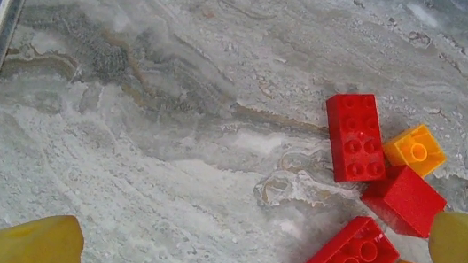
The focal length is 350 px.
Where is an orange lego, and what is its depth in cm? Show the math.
Pixel: (415, 149)
Edges: (401, 133), (427, 174)
Span in the image = sqrt((427 - 401)^2 + (174 - 133)^2) = 49 px
Actual span: about 3.4 cm
Distance from the camera = focal length * actual span / span in the image = 350 * 3.4 / 49 = 24.3 cm
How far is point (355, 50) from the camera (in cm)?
29.2
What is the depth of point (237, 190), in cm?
24.3
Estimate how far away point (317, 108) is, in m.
0.272
